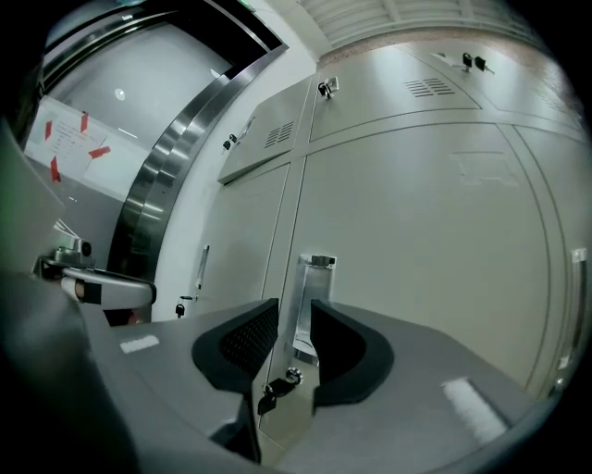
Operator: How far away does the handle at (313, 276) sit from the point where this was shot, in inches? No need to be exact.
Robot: 5
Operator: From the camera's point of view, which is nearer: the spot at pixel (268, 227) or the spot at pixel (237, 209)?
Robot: spot at pixel (268, 227)
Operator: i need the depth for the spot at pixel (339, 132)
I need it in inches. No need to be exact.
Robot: 7
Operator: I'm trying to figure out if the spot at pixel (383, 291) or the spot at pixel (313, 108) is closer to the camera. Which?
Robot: spot at pixel (383, 291)
